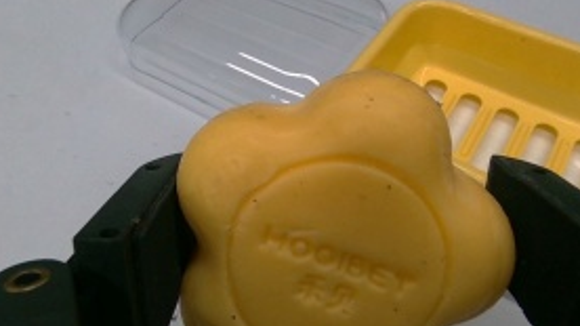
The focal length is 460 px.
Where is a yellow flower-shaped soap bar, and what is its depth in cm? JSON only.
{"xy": [354, 255], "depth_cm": 7.3}
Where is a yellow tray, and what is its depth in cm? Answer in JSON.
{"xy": [551, 104], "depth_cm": 20.4}
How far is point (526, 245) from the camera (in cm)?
8.3
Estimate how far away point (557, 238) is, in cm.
7.5
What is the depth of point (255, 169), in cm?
7.3
